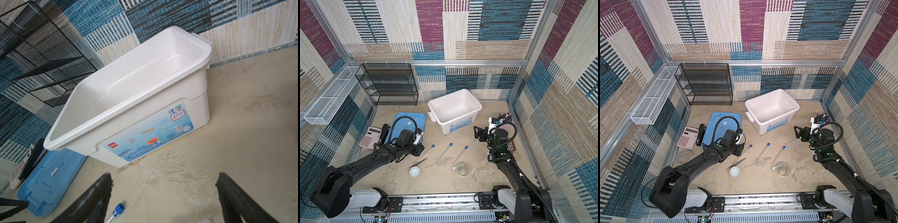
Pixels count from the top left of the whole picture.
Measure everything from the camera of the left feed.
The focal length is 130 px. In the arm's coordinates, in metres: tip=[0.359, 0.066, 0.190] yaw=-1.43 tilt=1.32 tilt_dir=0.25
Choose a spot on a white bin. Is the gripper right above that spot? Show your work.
White bin: pixel (135, 119)
Where the gripper would land: (207, 221)
Offset right in the image ≈ -0.072 m
Offset up in the image ≈ 0.121 m
Image right, in the arm's axes = (cos(yaw), sin(yaw)) = (cos(-1.43), sin(-1.43)) = (0.140, -0.990)
Image up, in the arm's axes = (-sin(yaw), cos(yaw)) = (0.990, 0.140)
Move = offset right · image right + offset up · image up = -0.072 · (0.140, -0.990) + 0.121 · (0.990, 0.140) = (0.110, 0.088) m
Goal = tip + move = (0.359, 0.066) + (0.110, 0.088) = (0.469, 0.154) m
Distance to move = √(0.110² + 0.088²) = 0.141 m
Lined up (within 0.02 m)? 0.141 ≥ 0.02, so no
